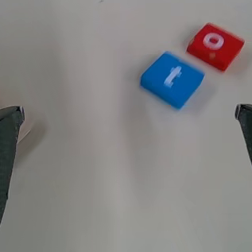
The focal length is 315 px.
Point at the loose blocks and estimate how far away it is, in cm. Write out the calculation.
Pixel: (171, 80)
Endpoints: (150, 66), (193, 92)
Apparent size = sqrt((193 - 150)^2 + (92 - 66)^2) = 50 px
True size: about 3.4 cm
Distance = focal length * true size / apparent size = 315 * 3.4 / 50 = 21.4 cm
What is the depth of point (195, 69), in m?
0.220
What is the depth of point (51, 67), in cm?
23.2
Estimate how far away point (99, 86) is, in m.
0.223
